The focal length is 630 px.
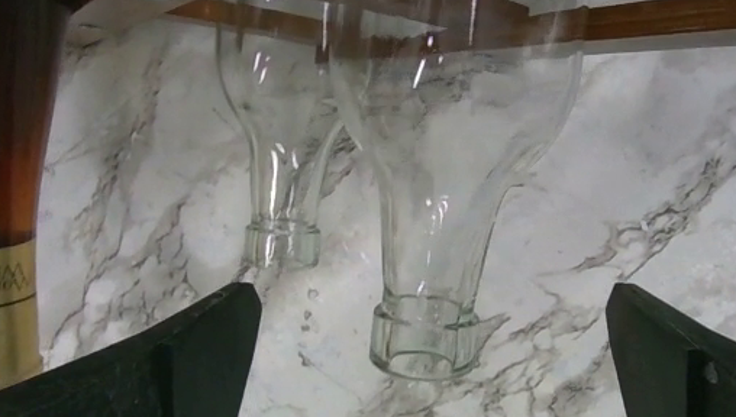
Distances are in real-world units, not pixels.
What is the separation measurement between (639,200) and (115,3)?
223mm

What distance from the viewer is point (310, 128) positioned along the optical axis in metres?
0.25

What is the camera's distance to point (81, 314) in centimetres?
37.8

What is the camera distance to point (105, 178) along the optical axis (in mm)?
364

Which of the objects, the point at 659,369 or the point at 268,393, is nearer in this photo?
the point at 659,369

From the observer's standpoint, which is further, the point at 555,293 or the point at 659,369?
the point at 555,293

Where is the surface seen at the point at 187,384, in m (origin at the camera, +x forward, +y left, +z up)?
(0.114, 0.031, -0.031)

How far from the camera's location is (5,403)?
0.09m

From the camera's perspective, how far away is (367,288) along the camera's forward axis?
0.32 metres

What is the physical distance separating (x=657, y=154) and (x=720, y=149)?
2.8cm

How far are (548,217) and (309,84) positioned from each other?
13.0 cm

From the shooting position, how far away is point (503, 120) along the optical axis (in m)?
0.15

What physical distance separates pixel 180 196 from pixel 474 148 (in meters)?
0.23

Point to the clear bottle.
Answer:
(441, 201)

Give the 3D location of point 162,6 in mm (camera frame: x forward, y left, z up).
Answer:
(183, 56, 56)

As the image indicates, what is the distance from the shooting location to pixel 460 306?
0.17m

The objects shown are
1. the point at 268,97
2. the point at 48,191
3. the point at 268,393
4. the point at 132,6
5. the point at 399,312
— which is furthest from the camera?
the point at 48,191

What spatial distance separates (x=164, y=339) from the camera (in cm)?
11.3
